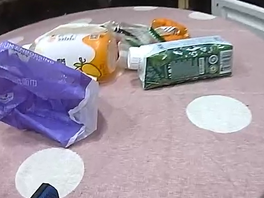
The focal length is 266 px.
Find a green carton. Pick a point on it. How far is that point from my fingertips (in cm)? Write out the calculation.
Where the fingertips would meet: pixel (170, 182), depth: about 12.9 cm
Green carton: pixel (186, 61), depth: about 32.2 cm
Forward = object depth - fingertip depth = 32.2 - 12.9 = 19.3 cm
Right of the fingertips: about 2.2 cm
Down from the fingertips: about -9.5 cm
Straight-line distance = sqrt(forward^2 + right^2 + down^2) = sqrt(19.3^2 + 2.2^2 + (-9.5)^2) = 21.6 cm
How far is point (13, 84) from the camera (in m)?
0.237
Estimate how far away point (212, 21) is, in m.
0.575
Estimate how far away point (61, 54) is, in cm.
32.4
